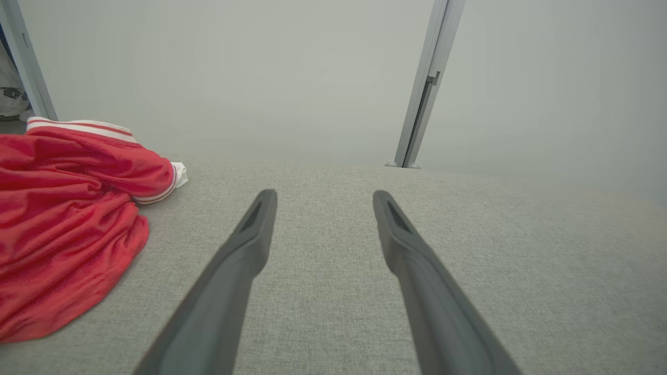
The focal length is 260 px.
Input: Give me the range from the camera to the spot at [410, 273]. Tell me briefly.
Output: 6.9 centimeters from the camera.
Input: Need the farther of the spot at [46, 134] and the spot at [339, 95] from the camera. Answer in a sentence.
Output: I think the spot at [339, 95].
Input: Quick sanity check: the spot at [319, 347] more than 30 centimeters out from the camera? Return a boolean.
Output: false
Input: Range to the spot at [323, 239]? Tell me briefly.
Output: Maybe 26.7 centimeters.
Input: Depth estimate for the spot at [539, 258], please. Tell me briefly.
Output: 27.2 centimeters from the camera.
